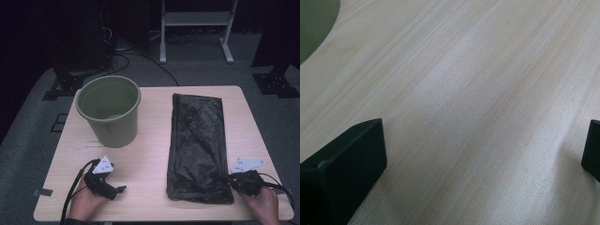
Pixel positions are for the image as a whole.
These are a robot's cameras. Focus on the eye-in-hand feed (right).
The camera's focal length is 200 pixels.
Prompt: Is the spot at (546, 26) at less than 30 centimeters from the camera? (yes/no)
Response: yes

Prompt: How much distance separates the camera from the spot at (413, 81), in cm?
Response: 11.9 centimeters

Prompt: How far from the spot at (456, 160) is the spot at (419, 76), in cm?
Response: 5.4 centimeters

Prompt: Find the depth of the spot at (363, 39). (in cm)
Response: 13.6 centimeters

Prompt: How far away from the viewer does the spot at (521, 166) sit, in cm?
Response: 9.3 centimeters

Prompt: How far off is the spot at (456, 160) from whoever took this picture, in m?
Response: 0.097 meters

